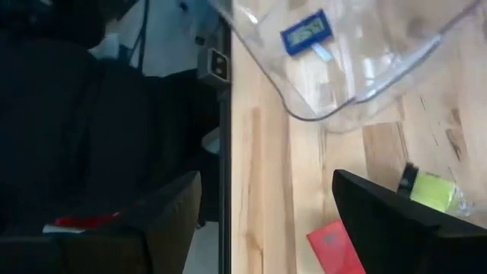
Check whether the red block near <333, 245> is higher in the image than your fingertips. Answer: no
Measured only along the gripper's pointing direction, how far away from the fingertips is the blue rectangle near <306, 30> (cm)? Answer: 25.7
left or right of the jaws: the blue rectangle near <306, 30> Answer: right
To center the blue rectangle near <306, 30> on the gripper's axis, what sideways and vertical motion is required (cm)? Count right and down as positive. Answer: 6.5, -7.4
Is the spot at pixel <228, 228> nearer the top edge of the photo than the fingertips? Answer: no
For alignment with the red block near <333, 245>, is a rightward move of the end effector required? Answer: yes
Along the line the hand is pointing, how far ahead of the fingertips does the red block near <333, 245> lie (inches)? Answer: 3.7
